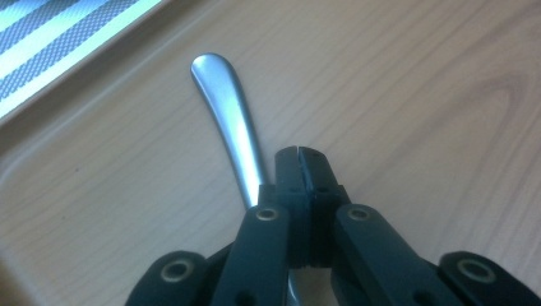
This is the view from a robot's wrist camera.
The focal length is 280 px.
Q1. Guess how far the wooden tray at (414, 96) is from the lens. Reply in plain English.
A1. The wooden tray at (414, 96) sits about 12.6 cm away.

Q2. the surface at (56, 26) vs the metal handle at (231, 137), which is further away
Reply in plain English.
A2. The farther one is the surface at (56, 26).

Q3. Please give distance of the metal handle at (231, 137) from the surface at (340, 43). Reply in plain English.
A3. Close to 7.0 cm.

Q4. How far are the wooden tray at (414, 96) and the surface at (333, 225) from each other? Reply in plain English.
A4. Best guess: 8.6 cm.

